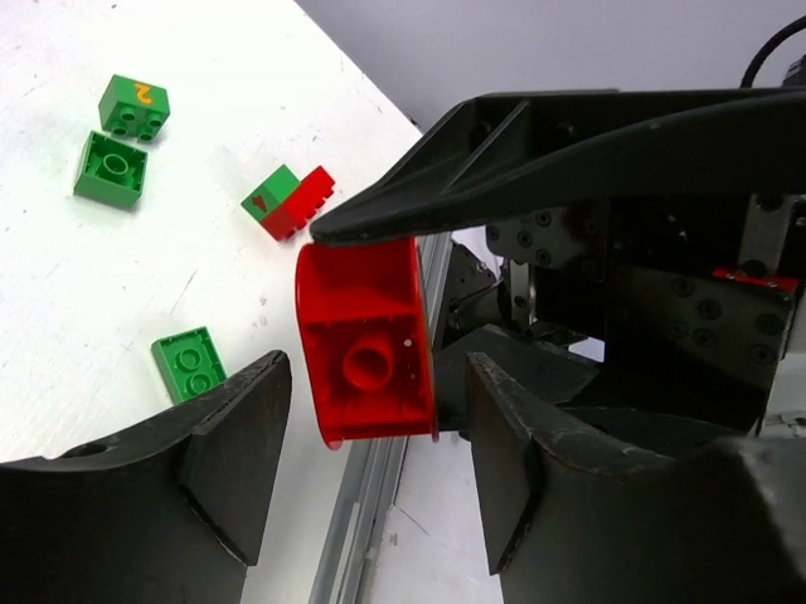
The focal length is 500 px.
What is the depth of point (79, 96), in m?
0.308
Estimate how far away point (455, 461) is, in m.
0.435
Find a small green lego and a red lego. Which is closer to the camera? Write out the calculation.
Small green lego: at (110, 176), depth ≈ 28.5 cm
Red lego: at (359, 298), depth ≈ 13.1 cm
Depths: 13.1 < 28.5
Closer: red lego
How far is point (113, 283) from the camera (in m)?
0.283
